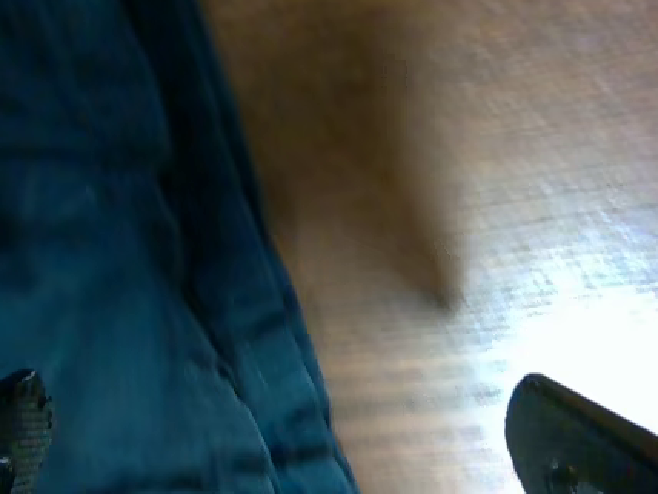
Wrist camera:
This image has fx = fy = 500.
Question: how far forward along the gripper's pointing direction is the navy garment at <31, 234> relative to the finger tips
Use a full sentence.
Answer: The along-axis distance from the fingertips to the navy garment at <31, 234> works out to 0.033m.

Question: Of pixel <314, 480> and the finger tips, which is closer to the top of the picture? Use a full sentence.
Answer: The finger tips are nearer the top of the picture than pixel <314, 480>.

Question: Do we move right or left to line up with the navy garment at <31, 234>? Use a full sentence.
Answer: Relative to the end effector, the navy garment at <31, 234> falls on the left.

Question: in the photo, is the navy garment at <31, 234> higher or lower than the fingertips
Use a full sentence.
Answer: The navy garment at <31, 234> is higher in the photo.

